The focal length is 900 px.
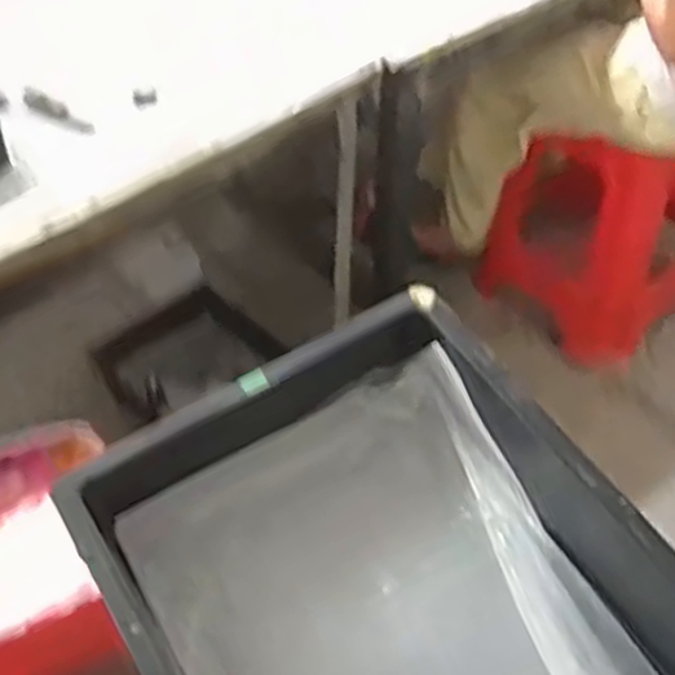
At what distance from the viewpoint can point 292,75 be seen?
1.282 m

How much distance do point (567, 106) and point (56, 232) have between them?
3.065 feet

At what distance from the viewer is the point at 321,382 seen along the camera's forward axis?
26.97 inches

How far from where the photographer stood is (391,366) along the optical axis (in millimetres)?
691

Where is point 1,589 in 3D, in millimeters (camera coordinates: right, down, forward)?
(-402, 301, 1028)

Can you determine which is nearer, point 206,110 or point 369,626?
point 369,626

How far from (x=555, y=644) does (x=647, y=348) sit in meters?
1.314

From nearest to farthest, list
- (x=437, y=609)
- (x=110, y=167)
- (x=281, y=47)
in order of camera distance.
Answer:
(x=437, y=609)
(x=110, y=167)
(x=281, y=47)

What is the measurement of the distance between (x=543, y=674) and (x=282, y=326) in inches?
54.21

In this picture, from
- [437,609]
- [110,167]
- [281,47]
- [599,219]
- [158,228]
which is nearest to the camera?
[437,609]

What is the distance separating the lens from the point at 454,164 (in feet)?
6.044

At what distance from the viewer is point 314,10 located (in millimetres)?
1493

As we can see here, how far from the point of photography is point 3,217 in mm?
1055

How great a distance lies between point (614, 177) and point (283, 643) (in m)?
1.304

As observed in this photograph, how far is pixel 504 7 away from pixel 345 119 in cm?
32.8

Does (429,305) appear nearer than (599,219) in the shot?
Yes

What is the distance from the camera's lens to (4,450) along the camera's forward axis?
1089 millimetres

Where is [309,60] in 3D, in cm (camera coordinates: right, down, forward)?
(-4.1, -38.0, 133.6)

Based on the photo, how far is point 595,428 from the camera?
5.956ft

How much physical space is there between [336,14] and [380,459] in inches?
39.15

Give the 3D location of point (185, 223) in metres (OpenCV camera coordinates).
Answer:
(-0.316, -0.228, 1.903)

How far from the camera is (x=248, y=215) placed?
1881 mm

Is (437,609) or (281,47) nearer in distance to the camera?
(437,609)
